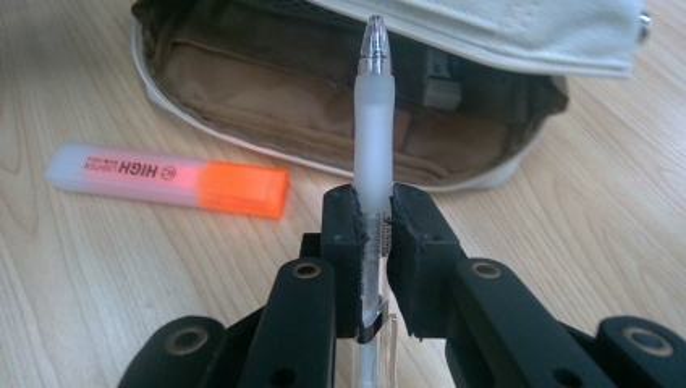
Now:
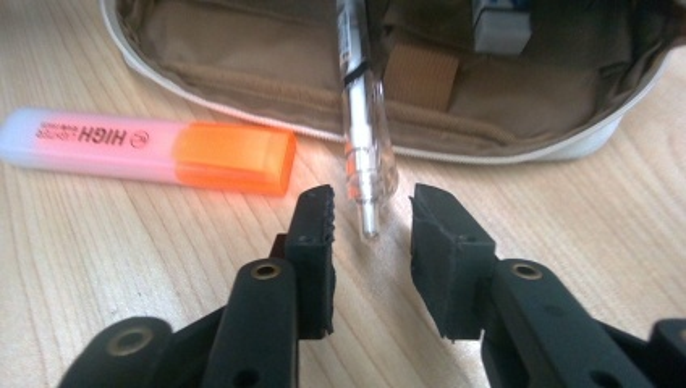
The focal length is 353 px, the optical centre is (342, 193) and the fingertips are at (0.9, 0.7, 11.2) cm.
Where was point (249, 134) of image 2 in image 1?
[256, 173]
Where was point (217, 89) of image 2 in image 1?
[227, 124]
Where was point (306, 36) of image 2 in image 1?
[296, 84]
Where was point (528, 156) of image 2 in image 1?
[456, 186]
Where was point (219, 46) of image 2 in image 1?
[227, 88]
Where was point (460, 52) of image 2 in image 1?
[413, 105]
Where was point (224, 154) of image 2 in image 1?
[235, 187]
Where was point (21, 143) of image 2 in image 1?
[71, 172]
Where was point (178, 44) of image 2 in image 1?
[194, 85]
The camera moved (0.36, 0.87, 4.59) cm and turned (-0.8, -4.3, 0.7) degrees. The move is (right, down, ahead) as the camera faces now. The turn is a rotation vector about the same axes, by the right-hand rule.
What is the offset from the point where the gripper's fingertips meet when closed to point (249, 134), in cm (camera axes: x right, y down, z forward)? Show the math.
Match in image 1: (256, 173)
Lens distortion: small
Corrected for the turn = (256, 173) rotated by (0.8, 4.3, -0.7) degrees = (283, 169)
Parallax in y = 169 - 134 = 35 px
Pixels from centre = 169 - 193 = -24 px
Depth = (focal length * move down - pixels from centre * move ahead) / parallax = (353 * 0.87 - (-24) * 4.59) / 35 = (307.11 - (-110.16)) / 35 = 417.27 / 35 = 11.9 cm
Right of the camera = (x - centre x) * depth / focal length = (249 - 342) * 11.9 / 353 = -3.1 cm
Down from the camera = (y - centre y) * depth / focal length = (134 - 193) * 11.9 / 353 = -2.0 cm
Offset = (right, down, depth) - fingertips = (-3.1, -2.0, 11.9) - (0.9, 0.7, 11.2) = (-4.0, -2.7, 0.7) cm
Is that point where the fingertips would close? no
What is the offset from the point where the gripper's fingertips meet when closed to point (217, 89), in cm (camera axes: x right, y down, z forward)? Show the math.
Match in image 1: (227, 124)
Lens distortion: small
Corrected for the turn = (227, 124) rotated by (0.8, 4.3, -0.7) degrees = (255, 122)
Parallax in x = 255 - 217 = 38 px
Pixels from centre = 255 - 342 = -87 px
Depth = (focal length * move right - pixels from centre * move ahead) / parallax = (353 * 0.36 - (-87) * 4.59) / 38 = (127.08 - (-399.33)) / 38 = 526.41 / 38 = 13.9 cm
Right of the camera = (x - centre x) * depth / focal length = (217 - 342) * 13.9 / 353 = -4.9 cm
Down from the camera = (y - centre y) * depth / focal length = (89 - 193) * 13.9 / 353 = -4.1 cm
Offset = (right, down, depth) - fingertips = (-4.9, -4.1, 13.9) - (0.9, 0.7, 11.2) = (-5.8, -4.8, 2.7) cm
Is that point where the fingertips would close? no
